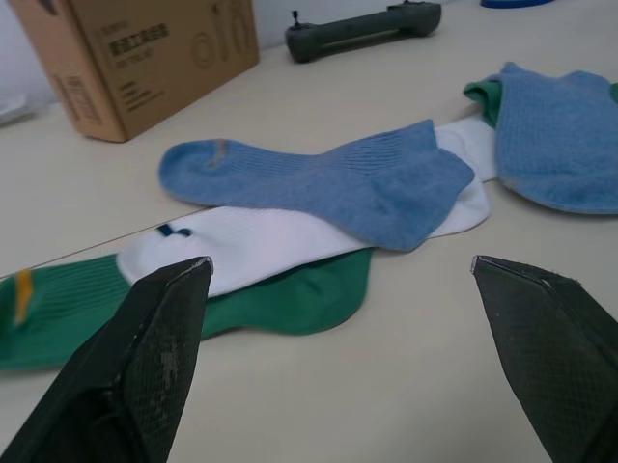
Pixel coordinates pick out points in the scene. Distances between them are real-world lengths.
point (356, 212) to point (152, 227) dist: 142 mm
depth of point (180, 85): 426 mm
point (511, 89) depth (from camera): 279 mm
